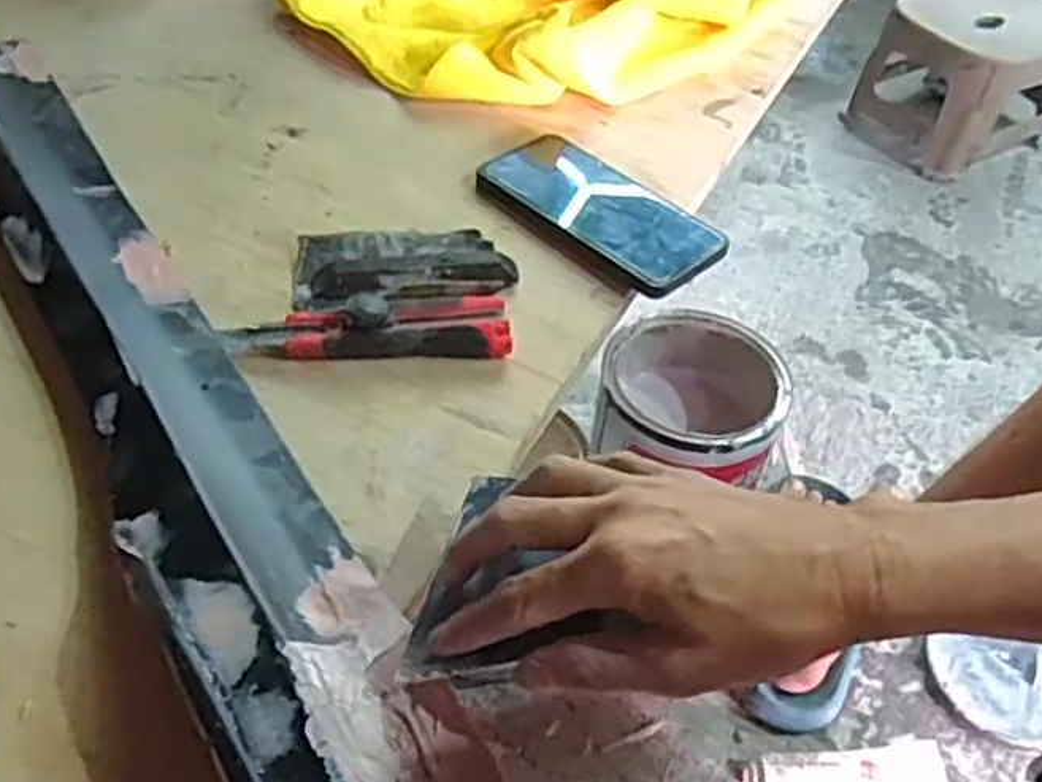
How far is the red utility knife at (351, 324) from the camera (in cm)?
52.9
